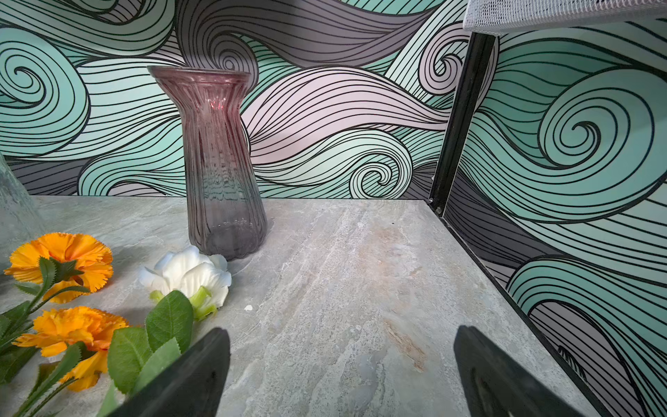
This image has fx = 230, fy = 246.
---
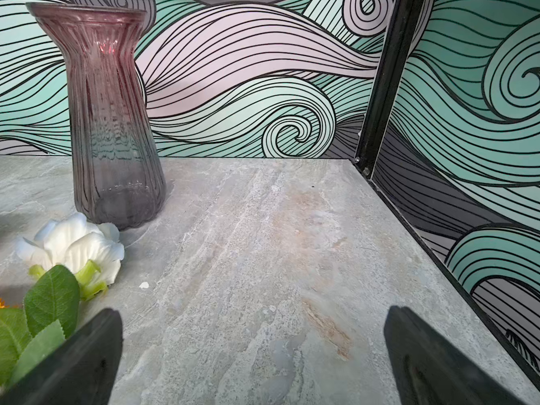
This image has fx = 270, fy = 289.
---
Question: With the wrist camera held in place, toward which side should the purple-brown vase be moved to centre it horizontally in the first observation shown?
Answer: right

